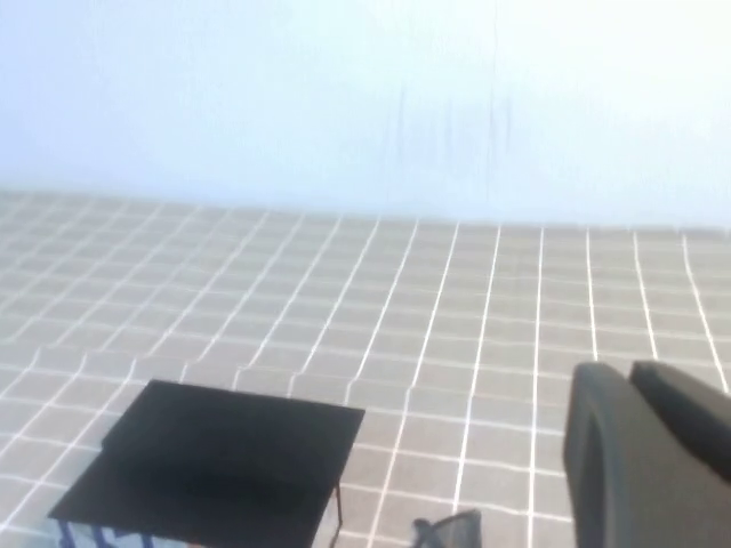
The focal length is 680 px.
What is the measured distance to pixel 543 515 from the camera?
45.4cm

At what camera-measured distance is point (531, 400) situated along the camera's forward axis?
1.824 ft

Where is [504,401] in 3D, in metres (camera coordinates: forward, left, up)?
(0.556, -0.120, -0.097)

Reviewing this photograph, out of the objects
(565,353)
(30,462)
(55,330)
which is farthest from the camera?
(55,330)

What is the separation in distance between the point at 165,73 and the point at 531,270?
50.8 cm

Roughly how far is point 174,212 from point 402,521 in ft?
2.032

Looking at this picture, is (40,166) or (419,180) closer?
(419,180)

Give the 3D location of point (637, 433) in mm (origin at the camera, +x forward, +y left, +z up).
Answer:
(89, -36, -20)

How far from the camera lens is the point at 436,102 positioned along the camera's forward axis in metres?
0.799

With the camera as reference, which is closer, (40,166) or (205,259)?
(205,259)

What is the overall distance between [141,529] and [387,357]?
272 mm

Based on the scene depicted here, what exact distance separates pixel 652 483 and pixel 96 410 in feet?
1.856

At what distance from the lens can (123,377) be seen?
61.7 centimetres

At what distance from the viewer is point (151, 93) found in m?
0.882

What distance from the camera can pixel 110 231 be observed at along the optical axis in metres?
0.902

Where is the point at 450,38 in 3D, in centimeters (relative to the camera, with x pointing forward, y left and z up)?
(76.0, -10.4, 26.8)

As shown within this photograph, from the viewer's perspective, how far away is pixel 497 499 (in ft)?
1.532

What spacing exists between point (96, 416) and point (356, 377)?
0.716ft

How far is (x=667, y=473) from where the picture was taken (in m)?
0.080

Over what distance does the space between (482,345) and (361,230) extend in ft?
0.953

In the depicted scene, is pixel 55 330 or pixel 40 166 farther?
pixel 40 166

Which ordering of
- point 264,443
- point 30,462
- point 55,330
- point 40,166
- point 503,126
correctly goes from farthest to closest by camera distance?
point 40,166 > point 503,126 > point 55,330 > point 30,462 > point 264,443

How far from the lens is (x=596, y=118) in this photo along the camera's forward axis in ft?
2.520
